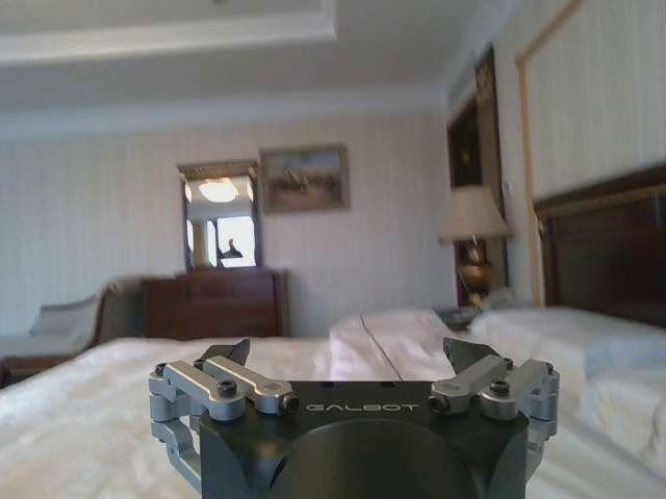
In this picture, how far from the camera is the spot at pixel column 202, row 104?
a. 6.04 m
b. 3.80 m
b. 3.80 m
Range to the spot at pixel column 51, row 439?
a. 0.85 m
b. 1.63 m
a. 0.85 m
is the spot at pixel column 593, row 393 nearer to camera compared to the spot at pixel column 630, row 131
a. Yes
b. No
a. Yes
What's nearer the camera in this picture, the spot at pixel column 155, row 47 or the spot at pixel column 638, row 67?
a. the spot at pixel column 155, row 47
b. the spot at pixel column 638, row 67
b. the spot at pixel column 638, row 67
